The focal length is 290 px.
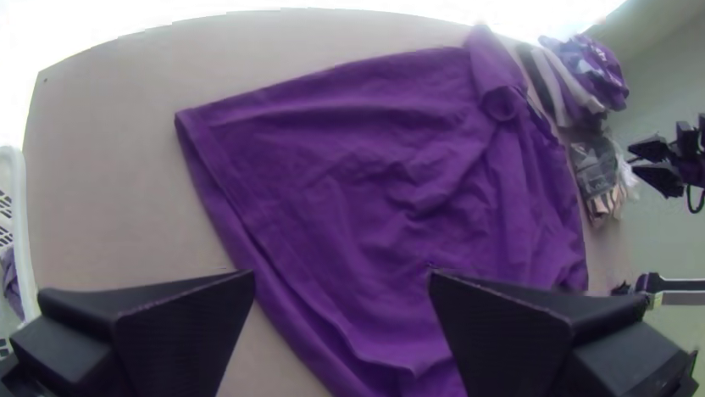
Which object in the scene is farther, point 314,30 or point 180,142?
point 314,30

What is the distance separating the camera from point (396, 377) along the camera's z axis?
25.3 centimetres

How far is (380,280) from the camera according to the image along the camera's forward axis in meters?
0.28

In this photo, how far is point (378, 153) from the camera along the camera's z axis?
12.15 inches

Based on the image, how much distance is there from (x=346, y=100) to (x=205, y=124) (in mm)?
155

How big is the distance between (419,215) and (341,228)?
0.09m

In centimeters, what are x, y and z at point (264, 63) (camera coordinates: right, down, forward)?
(-10.0, -15.7, 30.2)

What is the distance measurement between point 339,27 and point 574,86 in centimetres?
48.0

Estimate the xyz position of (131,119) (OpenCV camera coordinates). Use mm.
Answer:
(-228, -85, 233)

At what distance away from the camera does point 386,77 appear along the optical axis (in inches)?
13.78

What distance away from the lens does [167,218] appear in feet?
0.74

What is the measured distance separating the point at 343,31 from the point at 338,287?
32.5 cm

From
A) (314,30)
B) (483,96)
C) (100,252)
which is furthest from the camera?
(483,96)

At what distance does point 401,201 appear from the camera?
11.93 inches

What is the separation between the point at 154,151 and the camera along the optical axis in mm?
236

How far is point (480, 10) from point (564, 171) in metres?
0.43

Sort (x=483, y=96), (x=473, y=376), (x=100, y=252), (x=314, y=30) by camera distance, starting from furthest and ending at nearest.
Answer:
(x=483, y=96)
(x=314, y=30)
(x=100, y=252)
(x=473, y=376)

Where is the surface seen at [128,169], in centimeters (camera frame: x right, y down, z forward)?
(-21.6, -3.0, 22.1)

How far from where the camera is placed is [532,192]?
384 millimetres

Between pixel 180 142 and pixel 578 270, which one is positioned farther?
pixel 578 270

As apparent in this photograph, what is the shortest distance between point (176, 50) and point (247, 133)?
0.505 ft

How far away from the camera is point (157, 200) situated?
22.6 cm

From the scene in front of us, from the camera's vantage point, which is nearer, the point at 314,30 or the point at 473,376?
the point at 473,376
